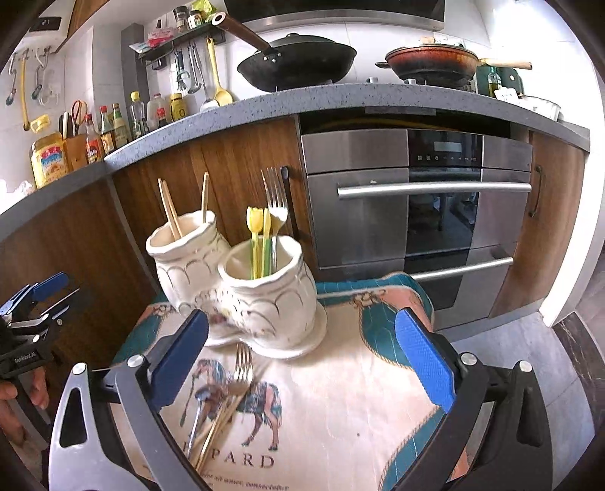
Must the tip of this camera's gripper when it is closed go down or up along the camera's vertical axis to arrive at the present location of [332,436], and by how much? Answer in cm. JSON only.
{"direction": "down", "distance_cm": 13.2}

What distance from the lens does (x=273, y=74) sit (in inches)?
19.13

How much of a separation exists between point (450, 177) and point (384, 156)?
0.160 metres

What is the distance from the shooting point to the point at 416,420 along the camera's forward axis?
0.148m

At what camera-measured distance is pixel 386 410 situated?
16.7 cm

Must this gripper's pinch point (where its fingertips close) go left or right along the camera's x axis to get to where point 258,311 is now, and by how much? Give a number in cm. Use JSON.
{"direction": "left", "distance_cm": 3.7}

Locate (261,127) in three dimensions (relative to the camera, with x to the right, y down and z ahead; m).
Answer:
(-0.069, -0.218, 0.378)

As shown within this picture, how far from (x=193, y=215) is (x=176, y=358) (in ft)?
0.692

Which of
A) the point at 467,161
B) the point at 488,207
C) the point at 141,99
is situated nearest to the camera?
the point at 467,161

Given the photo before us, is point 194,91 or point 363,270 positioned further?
point 194,91

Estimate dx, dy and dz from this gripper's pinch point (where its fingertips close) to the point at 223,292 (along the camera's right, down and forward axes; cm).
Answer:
(-7.4, 0.6, 8.2)

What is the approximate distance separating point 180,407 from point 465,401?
271mm

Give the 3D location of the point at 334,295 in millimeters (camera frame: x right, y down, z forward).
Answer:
(49, 67, 318)

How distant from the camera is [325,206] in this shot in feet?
1.483

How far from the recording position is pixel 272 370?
23.2 cm

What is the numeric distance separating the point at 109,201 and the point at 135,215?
87 millimetres

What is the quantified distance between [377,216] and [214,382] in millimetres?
411

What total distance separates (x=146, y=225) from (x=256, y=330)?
18.27 inches

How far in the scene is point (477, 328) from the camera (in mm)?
651

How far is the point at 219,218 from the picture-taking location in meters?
0.475

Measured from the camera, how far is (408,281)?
13.27 inches

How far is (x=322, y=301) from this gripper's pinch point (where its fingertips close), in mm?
189

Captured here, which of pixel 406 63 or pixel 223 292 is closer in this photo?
pixel 223 292

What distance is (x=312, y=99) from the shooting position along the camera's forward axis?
32.5 cm

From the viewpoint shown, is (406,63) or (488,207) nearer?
(488,207)

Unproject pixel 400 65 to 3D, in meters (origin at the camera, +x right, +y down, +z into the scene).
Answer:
(0.313, -0.564, 0.505)

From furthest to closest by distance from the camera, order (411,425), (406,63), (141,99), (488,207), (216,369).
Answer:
(141,99) > (406,63) > (488,207) > (216,369) > (411,425)
